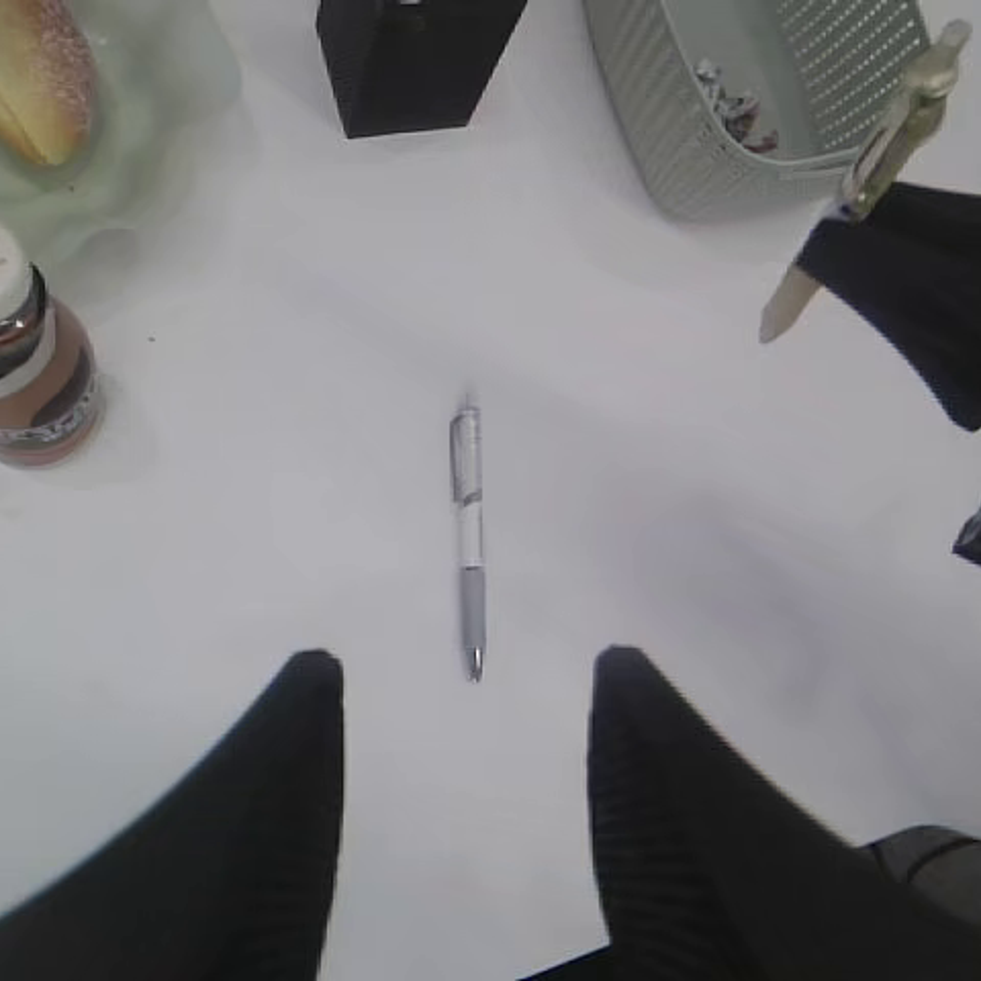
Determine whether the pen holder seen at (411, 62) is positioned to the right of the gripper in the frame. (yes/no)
No

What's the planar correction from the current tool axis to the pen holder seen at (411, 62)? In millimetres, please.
24 millimetres left / 76 millimetres up

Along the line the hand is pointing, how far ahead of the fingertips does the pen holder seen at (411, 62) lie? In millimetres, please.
423 millimetres

